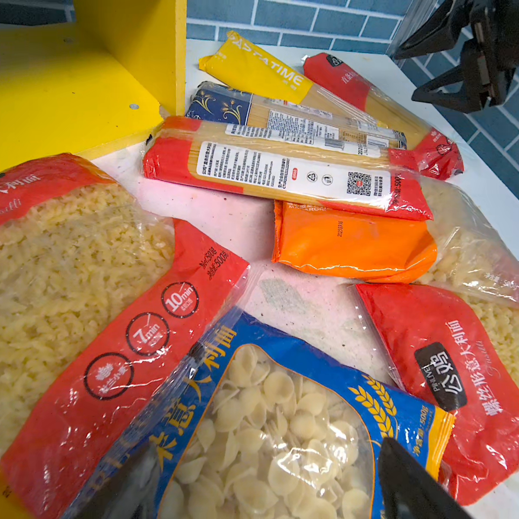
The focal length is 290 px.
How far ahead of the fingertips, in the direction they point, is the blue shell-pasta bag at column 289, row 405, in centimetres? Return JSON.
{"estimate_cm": 8.1}
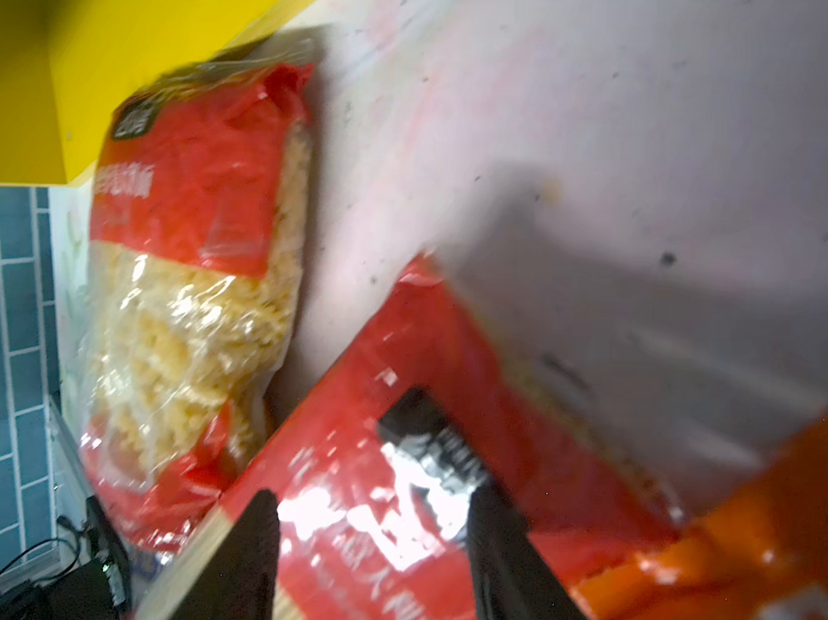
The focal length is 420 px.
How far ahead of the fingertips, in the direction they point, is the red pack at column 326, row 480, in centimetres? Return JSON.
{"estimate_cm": 2.3}
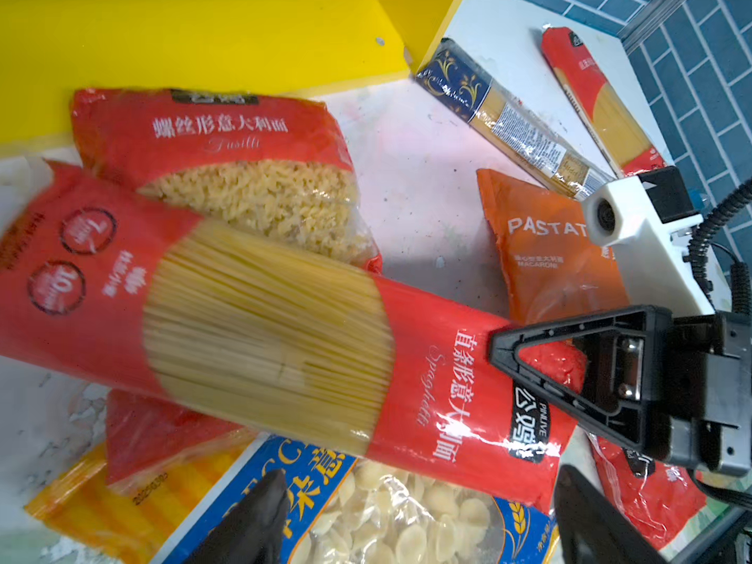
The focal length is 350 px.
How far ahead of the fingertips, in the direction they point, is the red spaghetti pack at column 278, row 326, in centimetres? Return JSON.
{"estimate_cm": 7.7}
